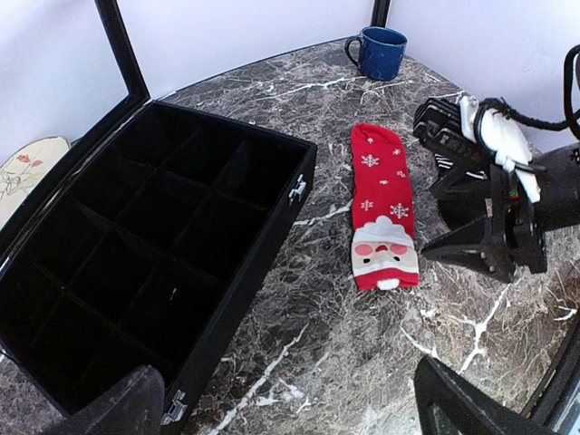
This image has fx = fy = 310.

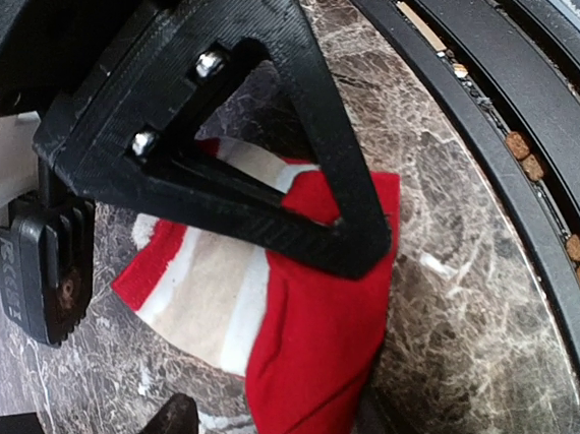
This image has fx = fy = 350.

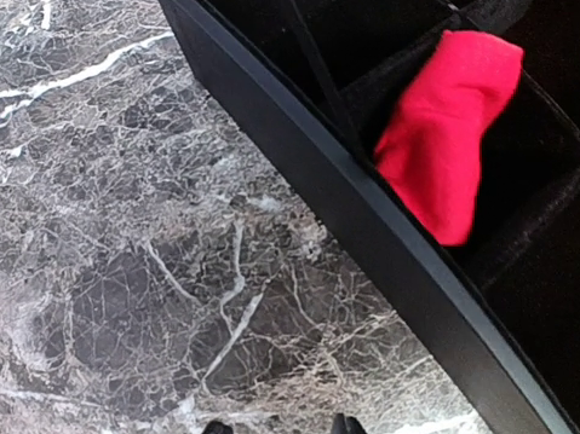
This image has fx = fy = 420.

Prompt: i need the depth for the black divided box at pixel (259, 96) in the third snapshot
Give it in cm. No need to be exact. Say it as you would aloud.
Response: thirteen centimetres

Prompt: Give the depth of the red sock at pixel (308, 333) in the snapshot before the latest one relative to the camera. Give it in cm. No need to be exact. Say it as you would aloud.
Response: nine centimetres

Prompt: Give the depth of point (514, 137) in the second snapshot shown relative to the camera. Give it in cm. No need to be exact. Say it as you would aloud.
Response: nine centimetres

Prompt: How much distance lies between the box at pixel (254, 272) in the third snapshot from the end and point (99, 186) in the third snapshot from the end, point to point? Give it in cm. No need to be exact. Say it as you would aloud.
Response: twenty-three centimetres

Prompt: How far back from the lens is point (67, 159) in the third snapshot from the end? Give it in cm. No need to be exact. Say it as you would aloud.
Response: thirty centimetres

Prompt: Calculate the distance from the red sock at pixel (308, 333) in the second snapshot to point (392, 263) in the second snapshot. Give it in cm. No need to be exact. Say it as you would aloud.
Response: three centimetres

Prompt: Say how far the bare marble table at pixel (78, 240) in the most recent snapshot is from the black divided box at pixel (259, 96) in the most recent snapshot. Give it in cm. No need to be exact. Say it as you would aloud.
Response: twelve centimetres

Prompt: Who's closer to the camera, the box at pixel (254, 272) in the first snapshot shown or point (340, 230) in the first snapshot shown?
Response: the box at pixel (254, 272) in the first snapshot shown

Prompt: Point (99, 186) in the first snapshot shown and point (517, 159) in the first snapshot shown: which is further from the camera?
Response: point (99, 186) in the first snapshot shown

